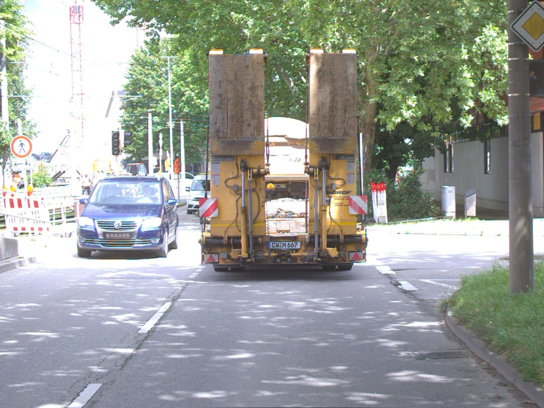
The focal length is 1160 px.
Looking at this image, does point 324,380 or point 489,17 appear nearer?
point 324,380

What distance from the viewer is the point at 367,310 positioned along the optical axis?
550 inches

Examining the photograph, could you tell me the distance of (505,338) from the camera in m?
9.81

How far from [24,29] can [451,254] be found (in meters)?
41.7

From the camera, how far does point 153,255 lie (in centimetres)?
2394

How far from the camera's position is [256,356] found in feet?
33.8

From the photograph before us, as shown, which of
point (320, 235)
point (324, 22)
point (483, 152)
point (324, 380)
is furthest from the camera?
point (483, 152)

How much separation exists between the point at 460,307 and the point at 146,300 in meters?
4.29

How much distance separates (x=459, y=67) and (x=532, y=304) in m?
25.0

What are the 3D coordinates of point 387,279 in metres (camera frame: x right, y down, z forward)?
(1.79, 1.17, 18.02)

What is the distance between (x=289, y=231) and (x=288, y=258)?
521mm

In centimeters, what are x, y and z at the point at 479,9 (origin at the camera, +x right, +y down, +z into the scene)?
(582, -543, 3254)

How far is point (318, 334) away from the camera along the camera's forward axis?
11.7 metres

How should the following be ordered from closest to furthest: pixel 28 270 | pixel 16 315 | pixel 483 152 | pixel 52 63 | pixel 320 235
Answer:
1. pixel 16 315
2. pixel 320 235
3. pixel 28 270
4. pixel 483 152
5. pixel 52 63

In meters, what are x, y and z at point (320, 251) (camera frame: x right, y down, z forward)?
(0.72, 0.71, 17.49)

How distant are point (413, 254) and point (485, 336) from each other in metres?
13.9

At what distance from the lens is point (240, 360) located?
10.1m

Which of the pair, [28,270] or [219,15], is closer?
[28,270]

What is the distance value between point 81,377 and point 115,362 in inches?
30.2

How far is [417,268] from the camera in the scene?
2013 centimetres

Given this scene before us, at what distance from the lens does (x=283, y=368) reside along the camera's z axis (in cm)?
963

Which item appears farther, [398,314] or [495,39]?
[495,39]

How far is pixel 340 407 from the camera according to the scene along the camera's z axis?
26.3ft
